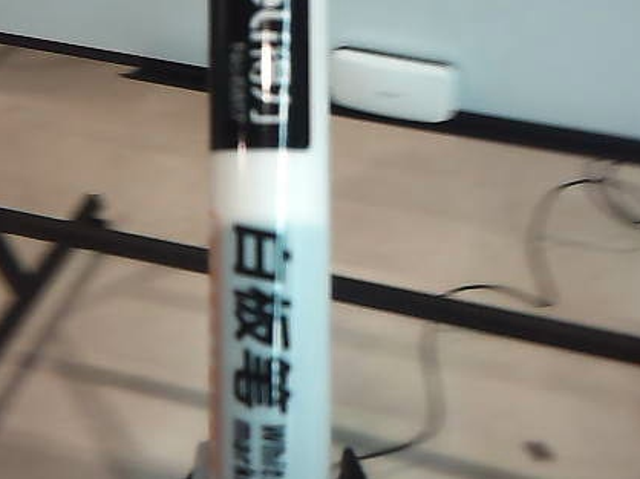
Q1. between the point at [516, 394] and the white marker pen near [265, 211] which is further from camera
Reply in plain English.
A1. Of the point at [516, 394] and the white marker pen near [265, 211], the more distant from the viewpoint is the point at [516, 394].

Q2. between the point at [117, 178] and the point at [464, 337] which is further from camera
Reply in plain English.
A2. Of the point at [117, 178] and the point at [464, 337], the more distant from the viewpoint is the point at [117, 178].

Q3. between the point at [431, 166] and the point at [179, 355] which is further from camera
Reply in plain English.
A3. Of the point at [431, 166] and the point at [179, 355], the more distant from the viewpoint is the point at [431, 166].

Q4. between the point at [394, 237] and the point at [487, 433] which is further from camera
Reply in plain English.
A4. Of the point at [394, 237] and the point at [487, 433], the more distant from the viewpoint is the point at [394, 237].

Q5. Find the distance between the point at [394, 237] and the white marker pen near [265, 211]. No need to be exact. Reply in plain English.
A5. The distance of the point at [394, 237] from the white marker pen near [265, 211] is about 1.4 m.

